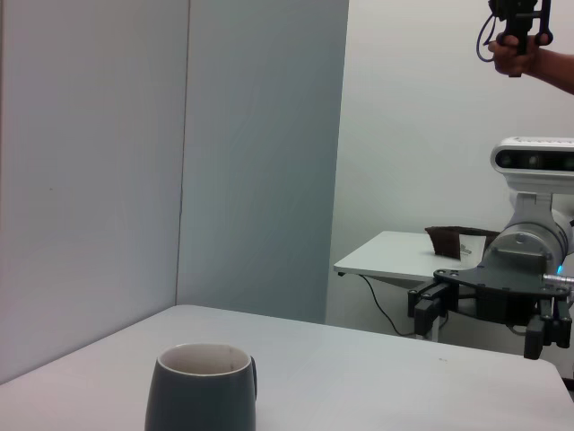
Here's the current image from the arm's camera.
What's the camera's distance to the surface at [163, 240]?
2.9 feet or so.
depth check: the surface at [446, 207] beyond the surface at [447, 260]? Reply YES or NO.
YES
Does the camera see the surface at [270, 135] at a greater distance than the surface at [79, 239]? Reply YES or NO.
YES
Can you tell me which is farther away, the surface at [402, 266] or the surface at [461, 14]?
The surface at [461, 14], by depth.
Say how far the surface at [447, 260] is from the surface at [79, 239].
4.8 feet
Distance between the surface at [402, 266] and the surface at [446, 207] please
That's roughly 2.3 feet.
